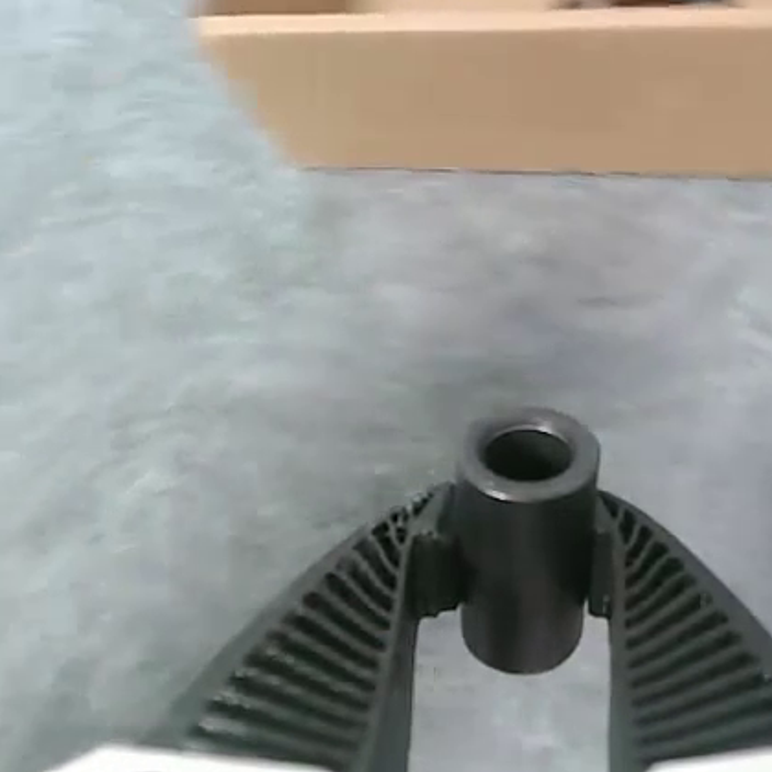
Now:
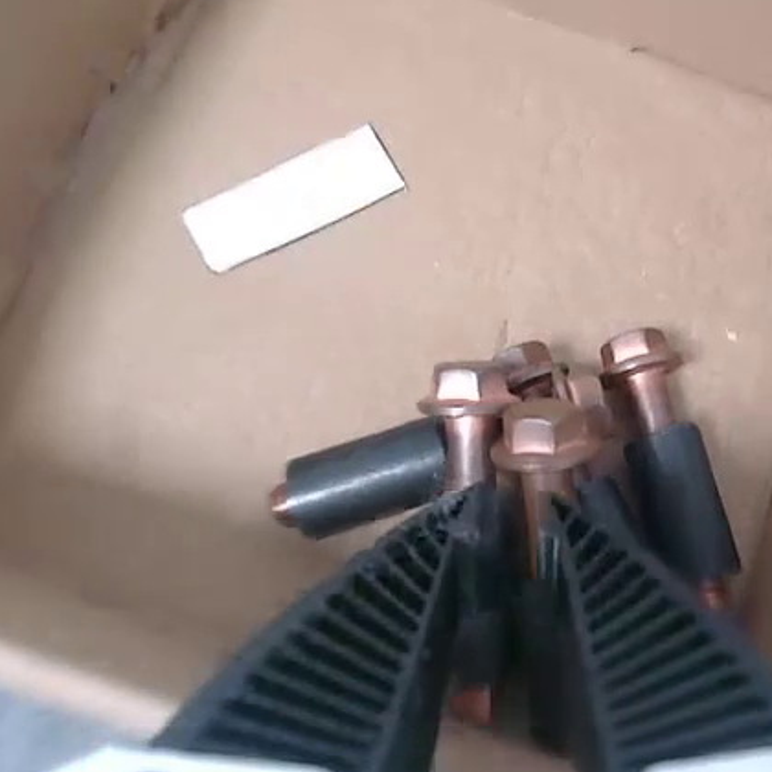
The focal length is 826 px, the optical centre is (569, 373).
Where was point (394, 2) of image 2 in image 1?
out of view
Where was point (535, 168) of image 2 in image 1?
out of view
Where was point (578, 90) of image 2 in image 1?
out of view
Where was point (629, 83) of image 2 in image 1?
out of view
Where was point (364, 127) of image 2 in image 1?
out of view
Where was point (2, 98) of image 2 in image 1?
out of view
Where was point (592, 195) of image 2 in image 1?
out of view
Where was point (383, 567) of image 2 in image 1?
on the gripper
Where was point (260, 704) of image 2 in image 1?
on the gripper
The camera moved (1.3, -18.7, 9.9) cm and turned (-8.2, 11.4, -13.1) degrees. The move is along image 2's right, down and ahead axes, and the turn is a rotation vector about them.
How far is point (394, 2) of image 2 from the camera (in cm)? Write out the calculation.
Match in image 1: out of view, so can't triangulate
Depth ~ 22.3 cm
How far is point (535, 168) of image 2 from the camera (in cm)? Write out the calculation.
Match in image 1: out of view, so can't triangulate
Depth ~ 21.5 cm
